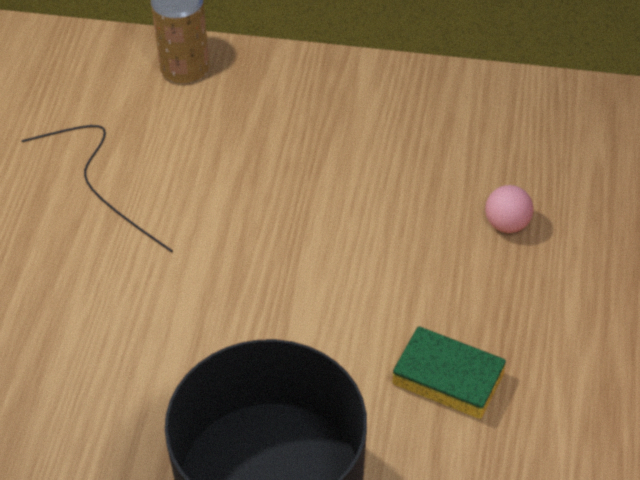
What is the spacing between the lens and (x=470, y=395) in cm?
154.0

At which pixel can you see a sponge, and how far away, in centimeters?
(449, 372), 155.9 centimeters

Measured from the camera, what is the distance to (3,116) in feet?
6.09

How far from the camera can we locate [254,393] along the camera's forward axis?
1.54 meters

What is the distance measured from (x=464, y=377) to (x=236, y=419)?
25.0cm

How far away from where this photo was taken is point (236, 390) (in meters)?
1.53

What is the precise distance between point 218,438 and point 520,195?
45.9 centimetres

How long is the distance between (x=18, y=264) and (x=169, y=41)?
353mm

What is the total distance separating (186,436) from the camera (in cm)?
150.6

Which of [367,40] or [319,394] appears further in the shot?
[367,40]

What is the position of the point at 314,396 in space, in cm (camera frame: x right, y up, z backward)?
(-0.6, -16.7, -153.1)

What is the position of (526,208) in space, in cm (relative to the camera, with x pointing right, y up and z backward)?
(24.2, 3.7, -168.4)

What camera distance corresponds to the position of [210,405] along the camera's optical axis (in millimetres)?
1523

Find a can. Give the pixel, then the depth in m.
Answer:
[181, 39], 1.827 m

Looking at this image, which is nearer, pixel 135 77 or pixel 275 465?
pixel 275 465

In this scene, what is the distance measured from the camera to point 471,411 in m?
1.55

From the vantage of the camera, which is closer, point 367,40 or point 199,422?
point 199,422

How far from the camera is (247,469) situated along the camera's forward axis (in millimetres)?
1510

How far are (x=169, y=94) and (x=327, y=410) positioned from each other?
547mm
